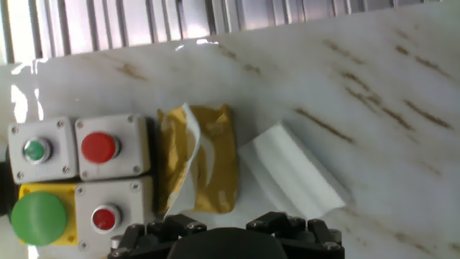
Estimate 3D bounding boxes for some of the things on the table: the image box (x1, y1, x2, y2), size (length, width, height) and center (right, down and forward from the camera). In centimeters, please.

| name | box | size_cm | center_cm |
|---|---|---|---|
| gold tissue packet | [158, 104, 238, 214] | [12.0, 9.3, 10.3] | [-4.0, 3.4, 37.4] |

